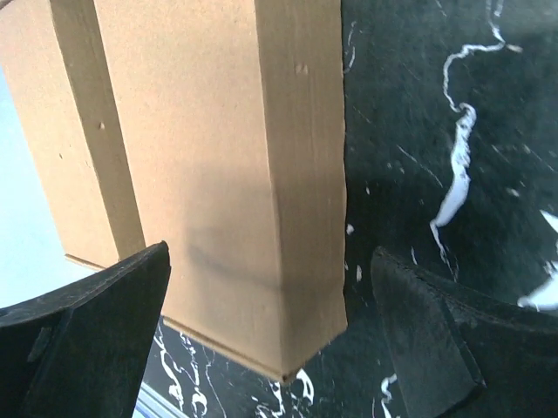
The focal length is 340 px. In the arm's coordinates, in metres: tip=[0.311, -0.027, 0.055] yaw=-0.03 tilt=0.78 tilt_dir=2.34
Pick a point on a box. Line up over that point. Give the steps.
Box: at (58, 83)
Spot straight below the gripper: (268, 254)
Offset right in the image ≈ -0.142 m
Offset up in the image ≈ 0.071 m
Image right, in the arm's axes = (cos(yaw), sin(yaw)) = (cos(-0.03), sin(-0.03)) = (1.000, -0.030)
Image up, in the arm's axes = (-sin(yaw), cos(yaw)) = (0.030, 1.000)
Move = offset right × image right + offset up × image up = -0.142 × (1.000, -0.030) + 0.071 × (0.030, 1.000) = (-0.140, 0.075) m
Goal = tip + move = (0.311, -0.027) + (-0.140, 0.075) = (0.171, 0.048) m
Distance to move = √((-0.140)² + 0.075²) = 0.159 m
Lined up to begin with (within 0.02 m)? 0.159 ≥ 0.02, so no
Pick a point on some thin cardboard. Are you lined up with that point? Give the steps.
Thin cardboard: at (227, 87)
Spot straight below the gripper: (268, 254)
Offset right in the image ≈ -0.009 m
Offset up in the image ≈ 0.069 m
Image right, in the arm's axes = (cos(yaw), sin(yaw)) = (cos(-0.03), sin(-0.03)) = (1.000, -0.030)
Image up, in the arm's axes = (-sin(yaw), cos(yaw)) = (0.030, 1.000)
Move = offset right × image right + offset up × image up = -0.009 × (1.000, -0.030) + 0.069 × (0.030, 1.000) = (-0.007, 0.069) m
Goal = tip + move = (0.311, -0.027) + (-0.007, 0.069) = (0.304, 0.042) m
Distance to move = √((-0.007)² + 0.069²) = 0.069 m
Lined up (within 0.02 m)? 0.069 ≥ 0.02, so no
